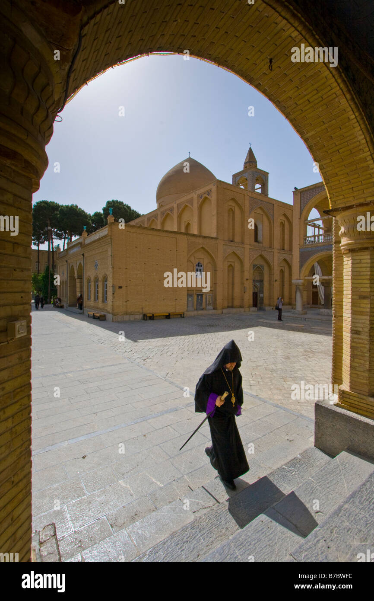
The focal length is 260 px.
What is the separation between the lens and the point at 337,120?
3068 millimetres

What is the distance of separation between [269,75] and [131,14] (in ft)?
5.73

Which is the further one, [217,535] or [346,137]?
[346,137]

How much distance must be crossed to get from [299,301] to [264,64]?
19908mm

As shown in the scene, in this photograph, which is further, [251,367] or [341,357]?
[251,367]

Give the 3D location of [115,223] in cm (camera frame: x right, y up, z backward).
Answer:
(-453, 483, -1623)

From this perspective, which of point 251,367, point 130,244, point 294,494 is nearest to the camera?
point 294,494

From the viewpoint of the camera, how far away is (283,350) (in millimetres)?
9266

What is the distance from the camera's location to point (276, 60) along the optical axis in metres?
2.82

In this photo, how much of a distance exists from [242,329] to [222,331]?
4.46 ft

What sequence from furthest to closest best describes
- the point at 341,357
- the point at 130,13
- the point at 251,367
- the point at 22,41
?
the point at 251,367 > the point at 341,357 > the point at 130,13 > the point at 22,41

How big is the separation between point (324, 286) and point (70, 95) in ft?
82.8

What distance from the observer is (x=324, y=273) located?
2702cm

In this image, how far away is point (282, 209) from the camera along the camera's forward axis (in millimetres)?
27328

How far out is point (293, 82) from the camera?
2963mm

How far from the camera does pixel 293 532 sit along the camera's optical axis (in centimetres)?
206

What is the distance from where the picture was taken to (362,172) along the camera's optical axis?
318 centimetres

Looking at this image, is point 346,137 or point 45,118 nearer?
point 45,118

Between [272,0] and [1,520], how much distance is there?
435 centimetres

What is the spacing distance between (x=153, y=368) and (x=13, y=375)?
5.59 m

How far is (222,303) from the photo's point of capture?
22688 mm

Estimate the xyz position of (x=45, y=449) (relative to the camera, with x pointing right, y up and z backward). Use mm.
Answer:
(-1860, -1957, -3400)

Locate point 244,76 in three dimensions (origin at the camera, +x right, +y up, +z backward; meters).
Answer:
(0.70, 2.71, -3.12)
